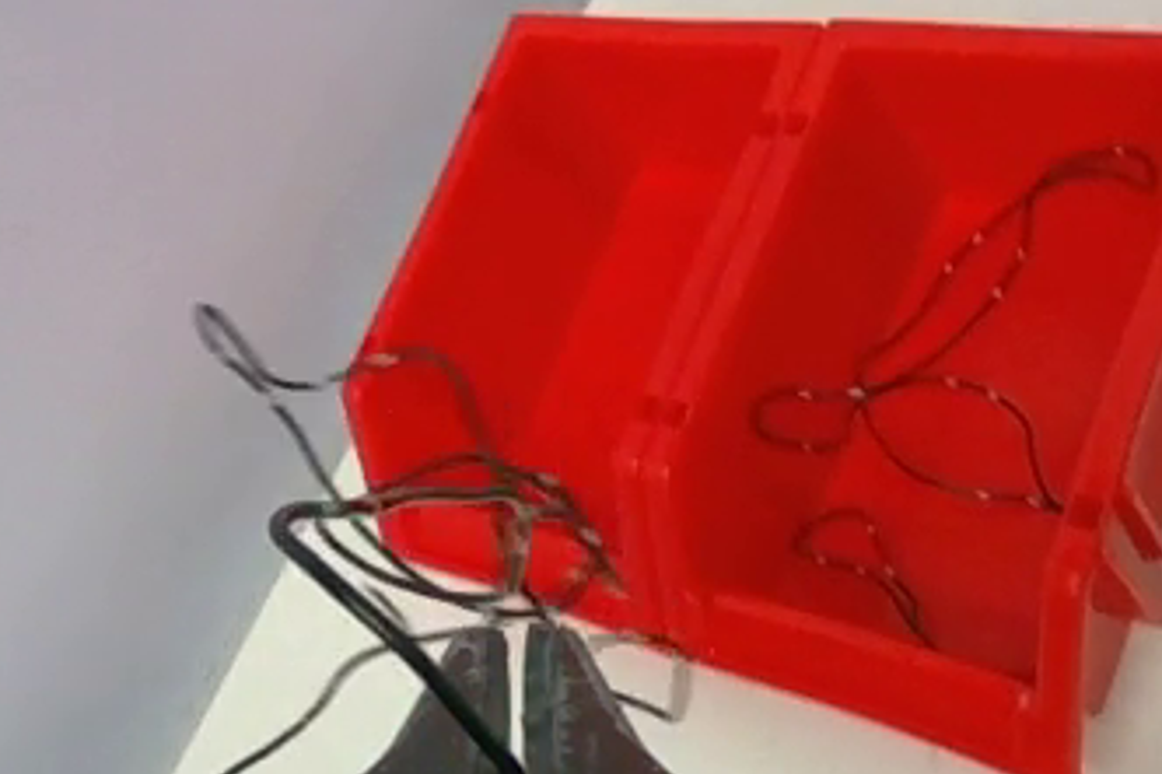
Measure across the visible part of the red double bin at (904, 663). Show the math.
Real span ~ 18.3 cm
Edges: (697, 663), (925, 27)
Span in pixels = sqrt((925 - 697)**2 + (663 - 27)**2) = 676 px
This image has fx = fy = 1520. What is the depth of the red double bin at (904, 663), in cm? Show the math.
Depth = focal length * real span / span in pixels = 1520 * 18.3 / 676 = 41.1 cm
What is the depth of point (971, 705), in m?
0.370
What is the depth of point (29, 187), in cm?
52.6
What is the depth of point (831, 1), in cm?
53.3
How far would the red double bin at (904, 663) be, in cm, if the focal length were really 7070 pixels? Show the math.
Depth = focal length * real span / span in pixels = 7070 * 18.3 / 676 = 191.4 cm
